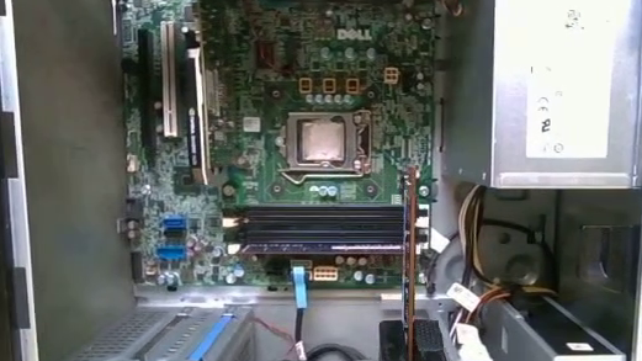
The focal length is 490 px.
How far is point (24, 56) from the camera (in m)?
0.273
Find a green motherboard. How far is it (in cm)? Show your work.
Position in the image: (313, 90)
Opposite edges: (126, 123), (433, 123)
Apparent size = 433 − 126 = 307 px
Actual size ≈ 24.4 cm
Distance from the camera = focal length × actual size / apparent size = 490 × 24.4 / 307 = 38.9 cm
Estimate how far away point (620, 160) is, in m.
0.254
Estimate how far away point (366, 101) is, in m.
0.387
